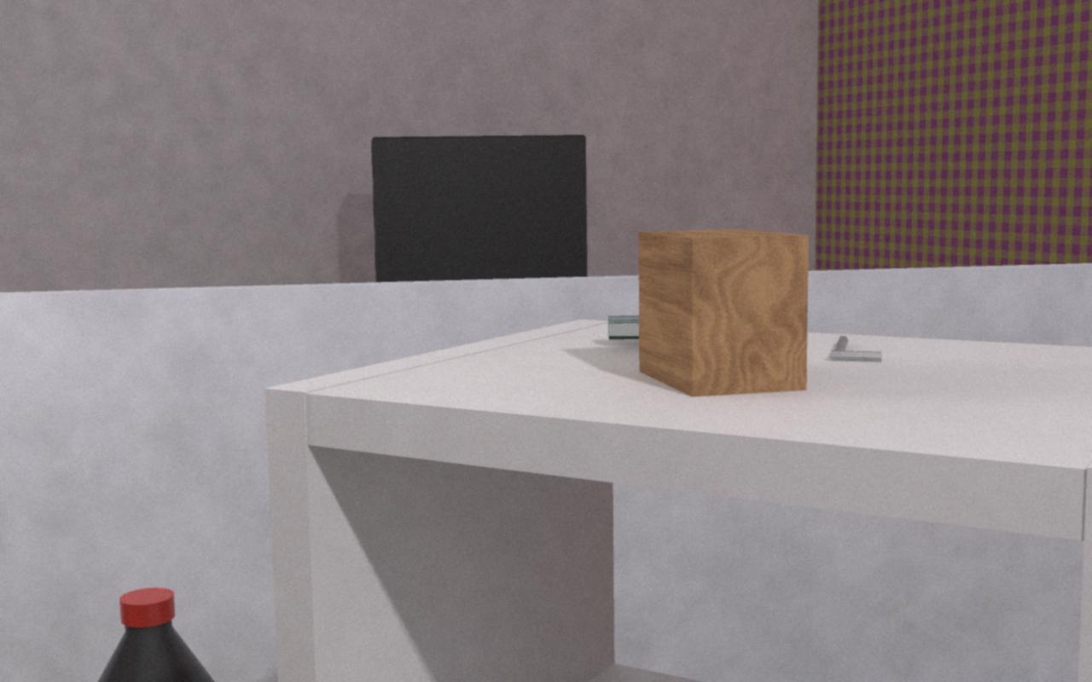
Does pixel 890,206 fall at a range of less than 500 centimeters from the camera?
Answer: Yep.
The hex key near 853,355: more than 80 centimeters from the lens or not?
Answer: Nope.
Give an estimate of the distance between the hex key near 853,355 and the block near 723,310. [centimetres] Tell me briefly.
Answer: Just about 9.0 centimeters.
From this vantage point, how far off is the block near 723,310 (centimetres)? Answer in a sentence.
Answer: I'd say 39.1 centimeters.
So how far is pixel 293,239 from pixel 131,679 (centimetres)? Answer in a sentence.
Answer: I get 238.9 centimeters.
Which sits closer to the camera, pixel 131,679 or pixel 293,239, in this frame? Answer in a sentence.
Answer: It's pixel 131,679.
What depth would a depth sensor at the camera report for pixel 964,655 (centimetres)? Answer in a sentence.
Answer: That's 103.4 centimeters.
